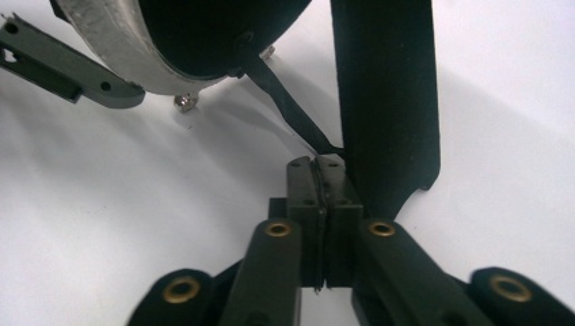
> Locate a thin black strap and estimate the distance from the camera (millimeters).
288,105, 148 mm
